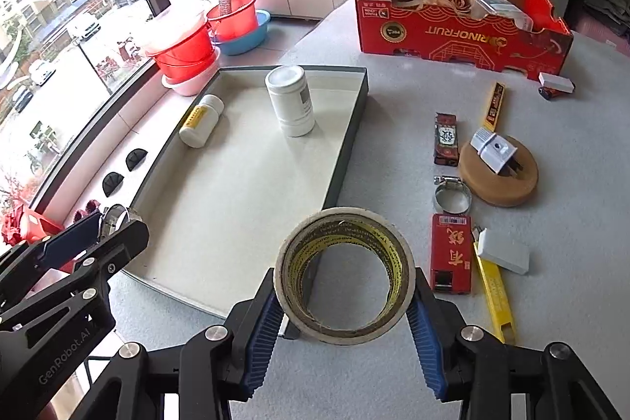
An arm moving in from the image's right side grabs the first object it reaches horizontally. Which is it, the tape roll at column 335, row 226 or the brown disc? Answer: the brown disc
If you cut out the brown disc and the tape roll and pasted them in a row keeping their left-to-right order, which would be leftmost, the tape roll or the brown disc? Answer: the tape roll
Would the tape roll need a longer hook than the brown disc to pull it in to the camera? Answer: no
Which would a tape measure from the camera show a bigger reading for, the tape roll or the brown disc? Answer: the brown disc
